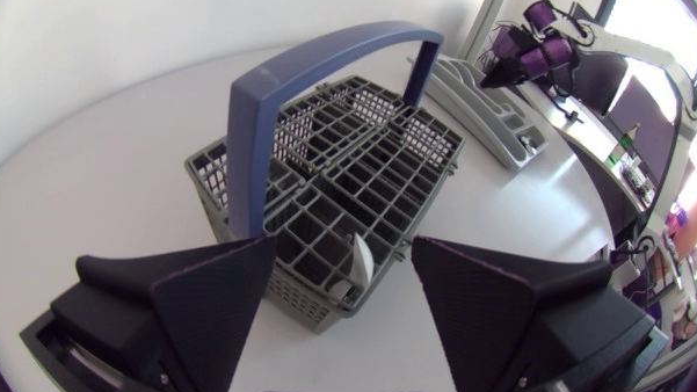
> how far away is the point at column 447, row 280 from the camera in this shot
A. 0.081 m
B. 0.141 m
A.
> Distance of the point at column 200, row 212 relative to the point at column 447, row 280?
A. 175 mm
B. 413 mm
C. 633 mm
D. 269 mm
D.
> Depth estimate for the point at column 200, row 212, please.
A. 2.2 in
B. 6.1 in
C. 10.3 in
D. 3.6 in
C.
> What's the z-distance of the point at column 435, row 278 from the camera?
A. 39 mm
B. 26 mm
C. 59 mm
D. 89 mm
D.
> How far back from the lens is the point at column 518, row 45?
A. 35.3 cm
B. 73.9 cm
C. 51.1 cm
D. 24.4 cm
A.
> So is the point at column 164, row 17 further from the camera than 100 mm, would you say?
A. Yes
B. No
A.
